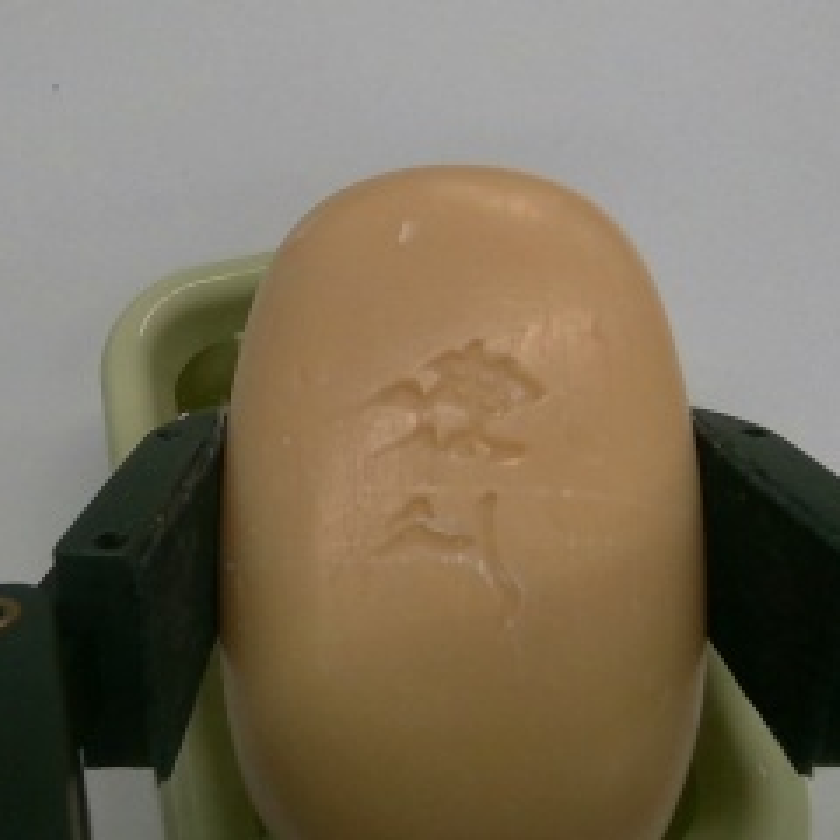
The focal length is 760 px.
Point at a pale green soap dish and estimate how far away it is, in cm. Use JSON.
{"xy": [173, 341], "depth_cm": 13.5}
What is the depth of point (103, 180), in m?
0.189
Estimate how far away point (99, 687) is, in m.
0.068
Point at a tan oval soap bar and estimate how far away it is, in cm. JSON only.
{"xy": [467, 586], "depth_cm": 7.3}
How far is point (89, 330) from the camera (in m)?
0.169
